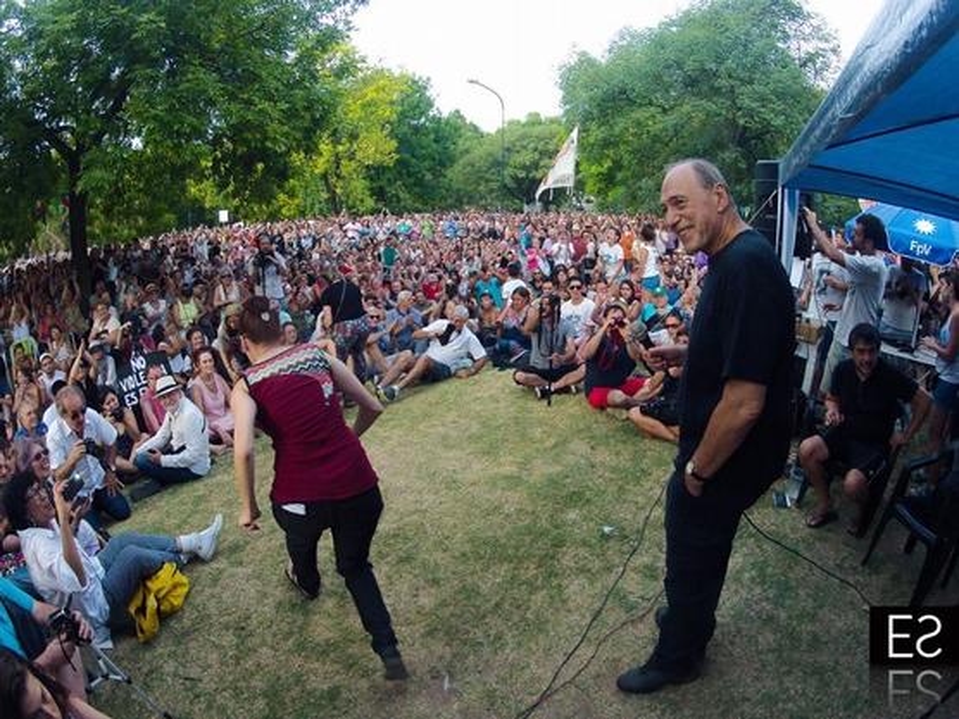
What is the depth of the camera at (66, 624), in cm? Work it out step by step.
Edges: (58, 608), (76, 645)
True size: about 17.9 cm
Size in the image = sqrt((76 - 58)^2 + (645 - 608)^2) = 41 px
Focal length: about 700 px
Distance = focal length * true size / size in the image = 700 * 17.9 / 41 = 305.6 cm
